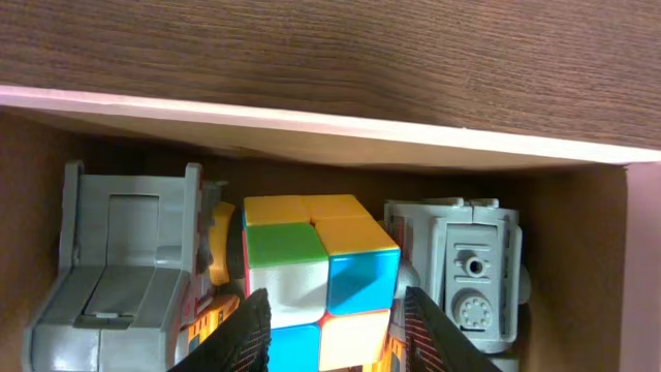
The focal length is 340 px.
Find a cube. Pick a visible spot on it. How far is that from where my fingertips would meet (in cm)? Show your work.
Where the fingertips would meet: at (326, 307), depth ≈ 9.5 cm
Cube: at (283, 249), depth ≈ 11.7 cm
Forward = object depth - fingertip depth = 11.7 - 9.5 = 2.2 cm
Right of the fingertips ≈ -1.5 cm
Down from the fingertips ≈ -1.2 cm
Total distance = √(forward² + right² + down²) = √(2.2² + (-1.5)² + (-1.2)²) = 2.9 cm
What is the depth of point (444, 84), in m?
0.189
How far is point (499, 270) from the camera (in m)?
0.115
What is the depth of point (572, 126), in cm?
18.9
